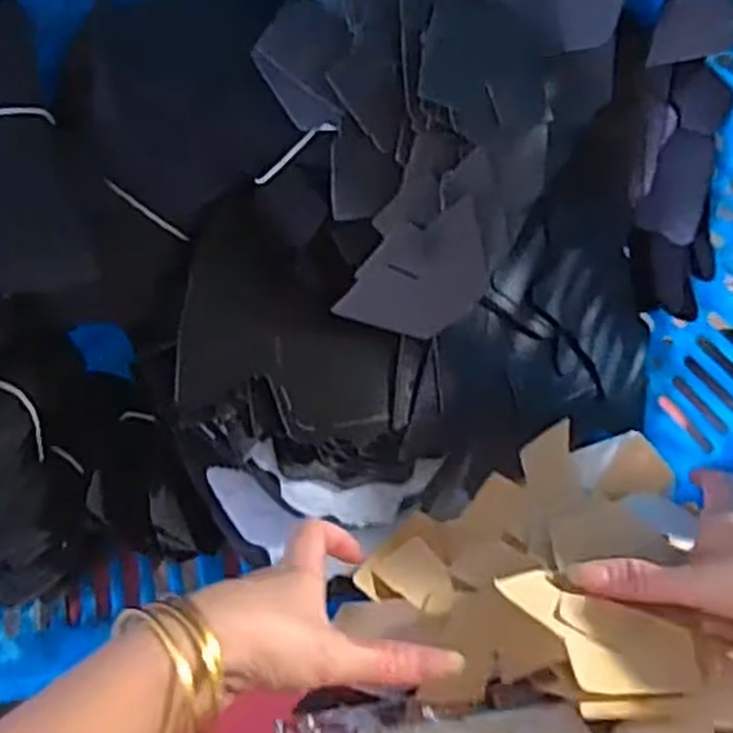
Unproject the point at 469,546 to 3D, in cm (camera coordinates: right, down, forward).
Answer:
(5.6, 10.4, 49.2)

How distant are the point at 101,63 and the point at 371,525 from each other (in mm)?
269

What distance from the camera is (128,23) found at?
374mm

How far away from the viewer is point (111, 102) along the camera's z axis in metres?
0.376

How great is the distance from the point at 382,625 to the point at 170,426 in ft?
0.522

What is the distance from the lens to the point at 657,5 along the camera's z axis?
0.448m

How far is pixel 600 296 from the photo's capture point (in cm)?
49.6

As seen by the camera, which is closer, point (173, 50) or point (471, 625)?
point (173, 50)

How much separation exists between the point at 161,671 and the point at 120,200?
216 millimetres

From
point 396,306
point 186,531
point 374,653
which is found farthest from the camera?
point 186,531

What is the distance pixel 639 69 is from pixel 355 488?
0.875 feet

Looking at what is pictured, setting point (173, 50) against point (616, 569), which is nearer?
point (173, 50)

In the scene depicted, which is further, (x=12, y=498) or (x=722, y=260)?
(x=722, y=260)

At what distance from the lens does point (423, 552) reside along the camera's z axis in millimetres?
490

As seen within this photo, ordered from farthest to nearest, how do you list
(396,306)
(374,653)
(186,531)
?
(186,531) > (396,306) > (374,653)

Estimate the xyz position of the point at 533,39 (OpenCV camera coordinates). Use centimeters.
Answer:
(7.7, -15.5, 41.5)

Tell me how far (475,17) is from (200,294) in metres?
0.183

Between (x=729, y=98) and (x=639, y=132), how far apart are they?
4.5 centimetres

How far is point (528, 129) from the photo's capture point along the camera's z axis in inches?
16.06

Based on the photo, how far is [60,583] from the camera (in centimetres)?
46.4

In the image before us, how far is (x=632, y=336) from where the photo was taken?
517 mm

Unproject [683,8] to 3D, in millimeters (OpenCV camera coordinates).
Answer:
(156, -179, 445)

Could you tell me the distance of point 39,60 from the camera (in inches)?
14.62
